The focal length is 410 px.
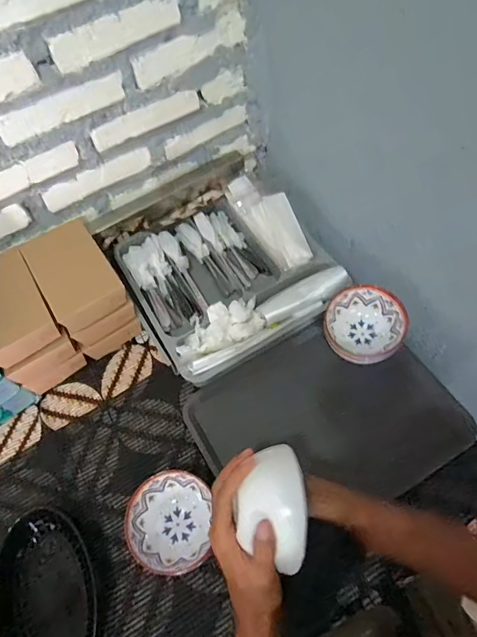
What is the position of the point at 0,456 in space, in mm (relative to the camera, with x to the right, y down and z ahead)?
(-389, 226, 645)

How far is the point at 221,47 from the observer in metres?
0.663

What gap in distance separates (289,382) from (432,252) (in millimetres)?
297

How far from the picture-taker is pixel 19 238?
711 mm

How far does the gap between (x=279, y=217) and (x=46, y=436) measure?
55.0 cm

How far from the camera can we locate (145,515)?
544mm

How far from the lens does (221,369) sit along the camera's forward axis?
624mm

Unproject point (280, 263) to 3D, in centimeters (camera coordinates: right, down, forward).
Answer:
(7.5, -9.8, 73.2)

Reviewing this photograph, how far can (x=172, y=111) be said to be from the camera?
2.287 ft

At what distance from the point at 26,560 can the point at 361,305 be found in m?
0.614

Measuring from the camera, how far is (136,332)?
0.742 meters

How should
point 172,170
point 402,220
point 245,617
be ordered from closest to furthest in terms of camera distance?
point 245,617
point 402,220
point 172,170

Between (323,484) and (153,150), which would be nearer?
(323,484)

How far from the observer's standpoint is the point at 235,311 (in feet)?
2.133

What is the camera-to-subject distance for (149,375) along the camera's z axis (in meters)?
0.697

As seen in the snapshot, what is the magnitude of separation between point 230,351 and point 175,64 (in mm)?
453

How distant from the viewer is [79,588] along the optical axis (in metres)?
0.530

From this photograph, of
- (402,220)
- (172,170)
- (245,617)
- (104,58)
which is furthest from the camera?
(172,170)

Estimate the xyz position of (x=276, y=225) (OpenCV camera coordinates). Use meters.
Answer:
(0.067, -0.165, 0.738)

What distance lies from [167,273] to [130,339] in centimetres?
13.9

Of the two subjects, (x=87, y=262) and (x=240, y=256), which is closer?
(x=87, y=262)

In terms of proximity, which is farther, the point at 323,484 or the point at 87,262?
the point at 87,262

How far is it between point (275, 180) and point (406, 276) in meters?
0.355
